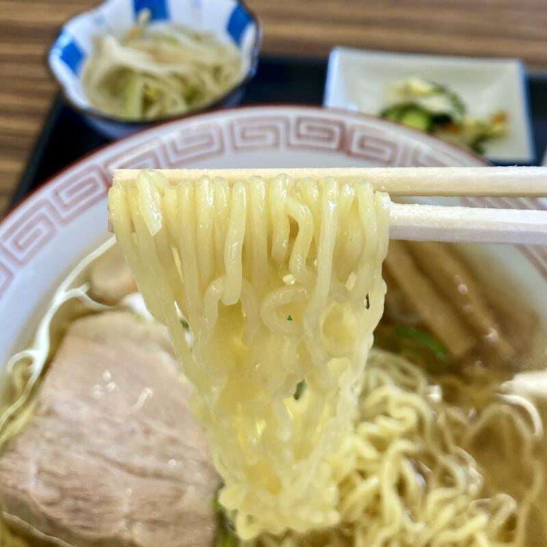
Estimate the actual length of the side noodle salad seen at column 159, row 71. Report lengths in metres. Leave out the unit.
0.079
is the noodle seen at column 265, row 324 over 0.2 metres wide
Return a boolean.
False
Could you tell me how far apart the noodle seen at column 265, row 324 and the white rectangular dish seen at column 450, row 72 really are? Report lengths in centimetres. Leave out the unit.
24.0
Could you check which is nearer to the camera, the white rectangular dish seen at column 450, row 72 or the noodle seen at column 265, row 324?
noodle
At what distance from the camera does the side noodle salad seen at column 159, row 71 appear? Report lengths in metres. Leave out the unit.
0.447
